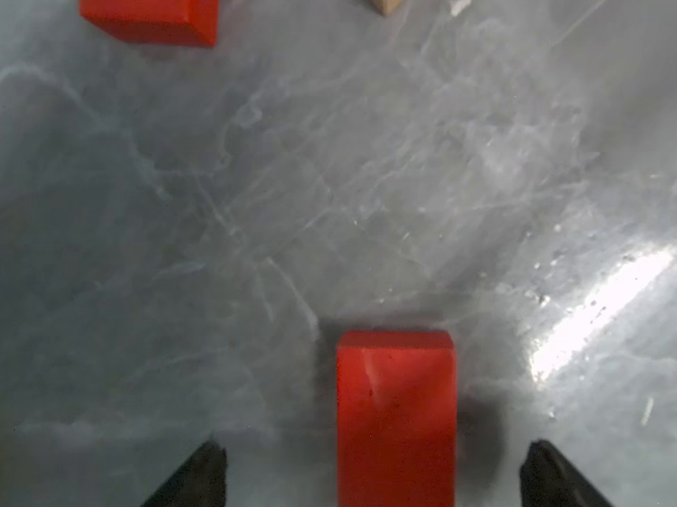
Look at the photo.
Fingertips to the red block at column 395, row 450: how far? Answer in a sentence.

The straight-line distance between the gripper tips and the red block at column 395, row 450 is 5 millimeters.

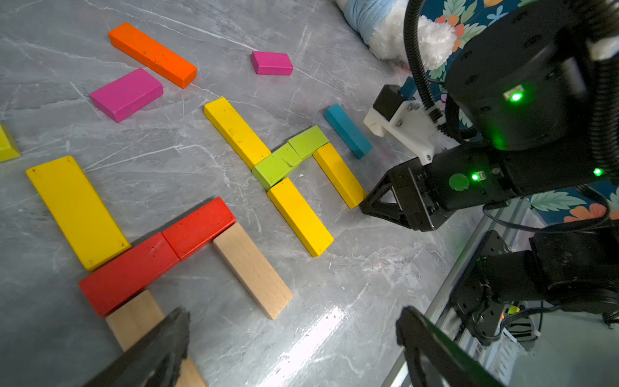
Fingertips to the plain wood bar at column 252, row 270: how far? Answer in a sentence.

The straight-line distance between the gripper tips and the plain wood bar at column 252, row 270 is 123 millimeters.

